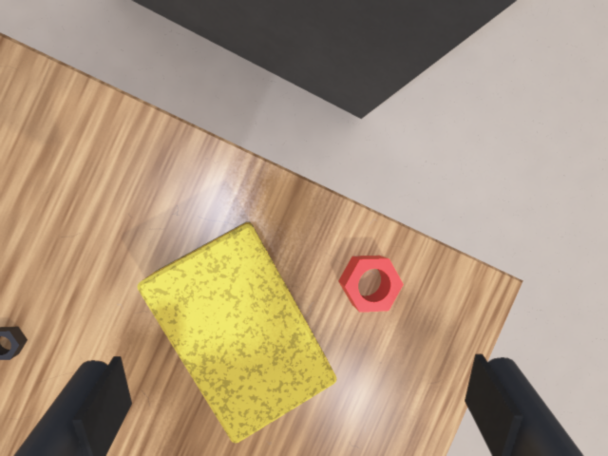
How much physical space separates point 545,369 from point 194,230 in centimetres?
147.1

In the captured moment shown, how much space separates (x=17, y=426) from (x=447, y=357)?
0.880ft

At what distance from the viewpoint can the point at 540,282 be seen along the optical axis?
1.261 m

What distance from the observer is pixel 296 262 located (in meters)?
0.235

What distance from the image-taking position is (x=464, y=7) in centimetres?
53.0

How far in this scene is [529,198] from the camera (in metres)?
1.237

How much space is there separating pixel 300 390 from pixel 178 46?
1089mm

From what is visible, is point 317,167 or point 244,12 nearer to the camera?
point 244,12

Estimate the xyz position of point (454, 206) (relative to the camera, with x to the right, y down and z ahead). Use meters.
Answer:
(0.484, -0.069, 1.198)

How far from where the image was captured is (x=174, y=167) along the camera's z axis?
221 mm

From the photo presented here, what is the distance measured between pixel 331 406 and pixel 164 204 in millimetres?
166

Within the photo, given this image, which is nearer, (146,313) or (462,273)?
(146,313)

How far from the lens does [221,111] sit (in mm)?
1072

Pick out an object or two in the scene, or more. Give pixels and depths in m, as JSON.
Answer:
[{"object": "nut", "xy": [384, 289], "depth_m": 0.236}, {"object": "sponge", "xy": [237, 332], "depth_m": 0.197}]

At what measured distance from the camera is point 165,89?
41.16 inches

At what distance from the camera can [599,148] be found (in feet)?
4.156

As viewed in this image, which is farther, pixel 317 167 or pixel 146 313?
pixel 317 167

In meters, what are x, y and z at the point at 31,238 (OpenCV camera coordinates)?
(-0.154, 0.006, 0.211)
